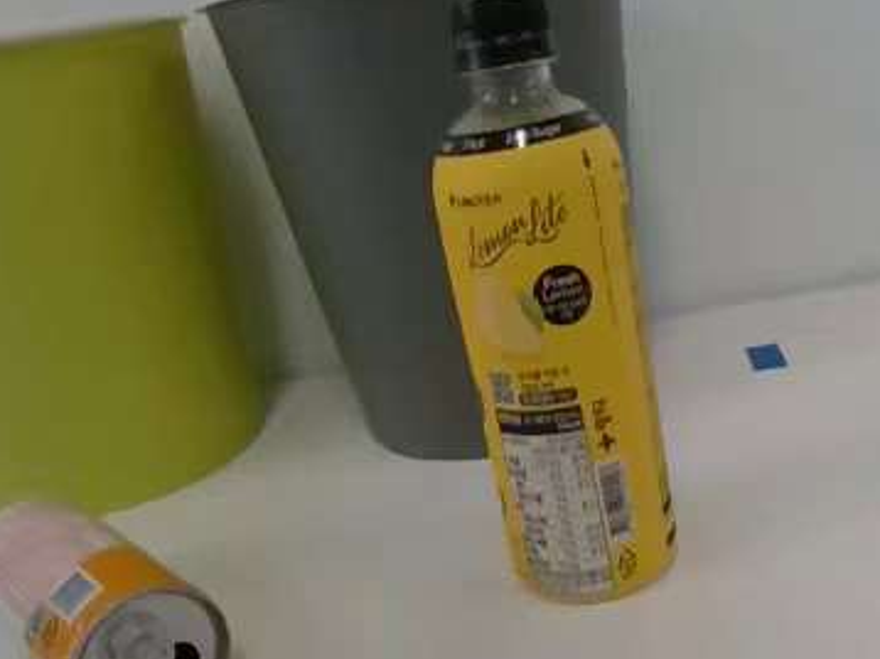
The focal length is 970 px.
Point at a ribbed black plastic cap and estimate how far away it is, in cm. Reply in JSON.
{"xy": [505, 25], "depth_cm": 28.1}
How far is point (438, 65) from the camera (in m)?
0.392
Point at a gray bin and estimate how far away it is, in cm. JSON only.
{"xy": [352, 104], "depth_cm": 40.1}
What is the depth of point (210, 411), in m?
0.524
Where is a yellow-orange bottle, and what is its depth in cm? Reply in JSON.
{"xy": [532, 207], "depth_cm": 29.0}
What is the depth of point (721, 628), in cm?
32.9
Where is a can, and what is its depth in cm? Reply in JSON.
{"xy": [119, 633], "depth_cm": 31.3}
